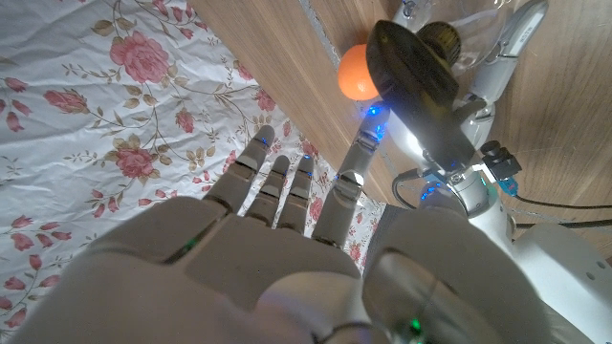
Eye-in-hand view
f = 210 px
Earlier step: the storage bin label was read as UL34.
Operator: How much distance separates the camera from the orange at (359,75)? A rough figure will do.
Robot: 0.30 m.
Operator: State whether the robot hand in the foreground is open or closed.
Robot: Open, with fingers extended
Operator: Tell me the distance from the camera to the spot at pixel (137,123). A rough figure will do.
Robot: 0.40 m.
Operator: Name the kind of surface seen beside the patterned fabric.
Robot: A wood-grain surface
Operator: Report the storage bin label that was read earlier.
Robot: The storage bin label was UL34.
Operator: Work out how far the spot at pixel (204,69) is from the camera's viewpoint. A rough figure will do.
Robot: 0.47 m.
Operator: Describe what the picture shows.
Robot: A pale robotic hand with extended fingers is seen up close, with a round orange object, a dark elongated object and another robotic hand near a wood-grain surface and white fabric with pink flowers.
